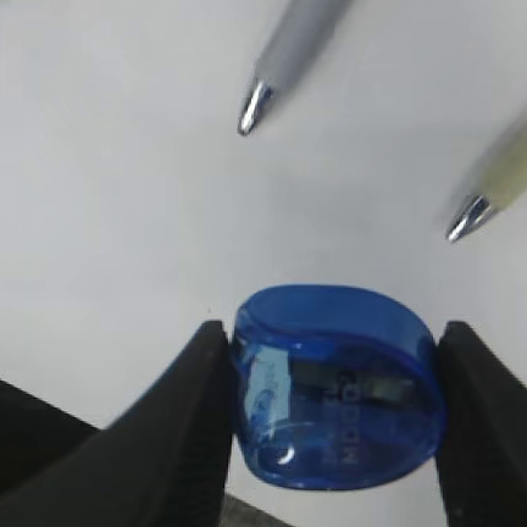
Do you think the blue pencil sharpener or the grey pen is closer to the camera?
The blue pencil sharpener

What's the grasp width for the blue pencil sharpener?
Around 0.036 meters

